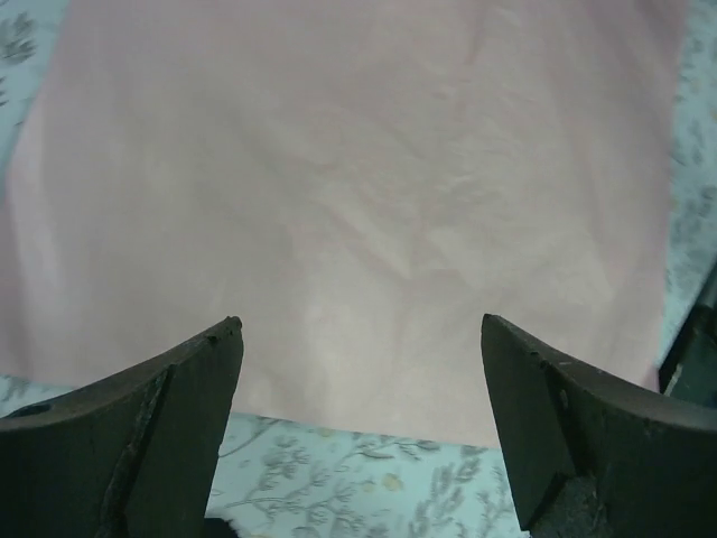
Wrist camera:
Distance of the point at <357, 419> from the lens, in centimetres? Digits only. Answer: 32.1
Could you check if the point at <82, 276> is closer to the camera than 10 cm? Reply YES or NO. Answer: NO
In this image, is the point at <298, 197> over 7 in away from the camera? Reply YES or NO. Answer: YES
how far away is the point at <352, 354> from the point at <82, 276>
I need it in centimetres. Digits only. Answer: 18.1
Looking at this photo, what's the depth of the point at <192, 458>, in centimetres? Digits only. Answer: 10.6
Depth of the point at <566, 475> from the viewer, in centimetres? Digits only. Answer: 8.6
